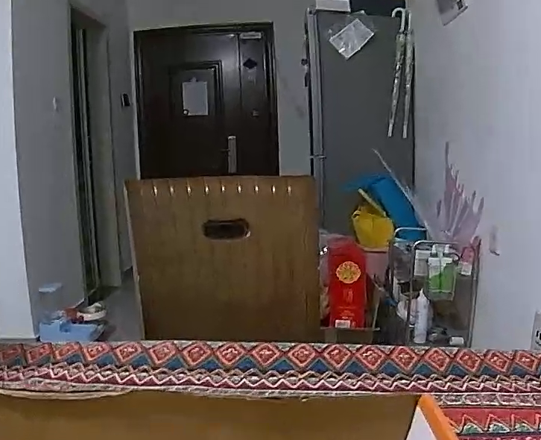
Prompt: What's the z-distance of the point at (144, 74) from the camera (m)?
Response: Approx. 4.720m.

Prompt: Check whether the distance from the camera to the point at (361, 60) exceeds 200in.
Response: No.

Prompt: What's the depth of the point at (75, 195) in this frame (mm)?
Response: Approx. 3382mm.

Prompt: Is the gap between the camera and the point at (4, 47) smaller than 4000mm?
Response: Yes.

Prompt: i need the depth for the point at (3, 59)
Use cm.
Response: Approx. 249.5cm.

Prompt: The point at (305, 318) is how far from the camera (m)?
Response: Approx. 1.151m.

